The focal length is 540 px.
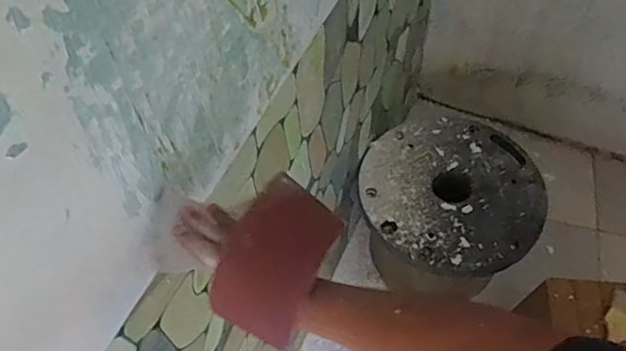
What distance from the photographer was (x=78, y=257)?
1.606ft

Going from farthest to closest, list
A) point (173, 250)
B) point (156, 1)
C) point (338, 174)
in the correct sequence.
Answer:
point (338, 174) > point (173, 250) > point (156, 1)

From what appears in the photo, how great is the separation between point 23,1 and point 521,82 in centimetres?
177.1

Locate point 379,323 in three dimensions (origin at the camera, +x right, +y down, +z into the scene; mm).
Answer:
(57, 126, 454)

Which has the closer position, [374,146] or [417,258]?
[417,258]

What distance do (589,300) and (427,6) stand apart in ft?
3.189

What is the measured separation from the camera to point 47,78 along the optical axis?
382 mm

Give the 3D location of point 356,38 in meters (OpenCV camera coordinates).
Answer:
(0.087, -0.275, 1.075)

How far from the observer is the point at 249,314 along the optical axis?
1.849 feet

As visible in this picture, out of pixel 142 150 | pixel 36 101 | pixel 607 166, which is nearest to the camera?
pixel 36 101

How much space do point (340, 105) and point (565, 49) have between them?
3.168 feet

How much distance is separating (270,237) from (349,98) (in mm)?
673

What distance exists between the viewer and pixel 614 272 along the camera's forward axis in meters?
1.619

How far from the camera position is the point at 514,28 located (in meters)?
1.679

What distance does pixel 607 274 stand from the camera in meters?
1.614

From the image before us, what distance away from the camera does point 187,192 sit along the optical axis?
63.0 cm

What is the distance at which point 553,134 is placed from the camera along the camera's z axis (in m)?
1.994

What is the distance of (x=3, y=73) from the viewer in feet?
1.132

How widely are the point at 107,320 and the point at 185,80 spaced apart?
26.3 cm

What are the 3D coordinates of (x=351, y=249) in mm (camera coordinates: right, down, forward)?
(125, 238, 1730)

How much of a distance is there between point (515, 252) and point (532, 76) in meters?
0.774

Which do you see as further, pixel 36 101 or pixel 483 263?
pixel 483 263
